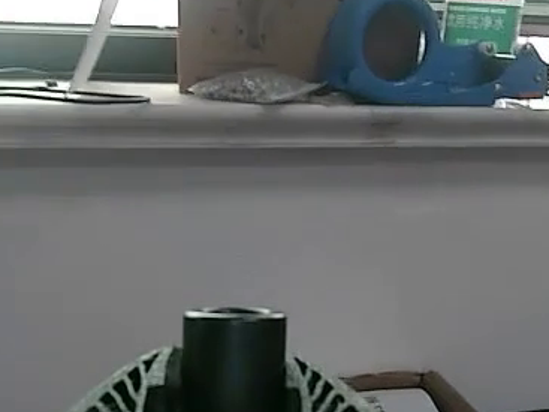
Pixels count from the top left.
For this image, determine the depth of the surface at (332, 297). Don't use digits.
fifty-three centimetres
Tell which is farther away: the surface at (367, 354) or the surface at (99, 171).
the surface at (367, 354)
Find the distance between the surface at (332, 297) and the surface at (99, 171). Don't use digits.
twenty centimetres
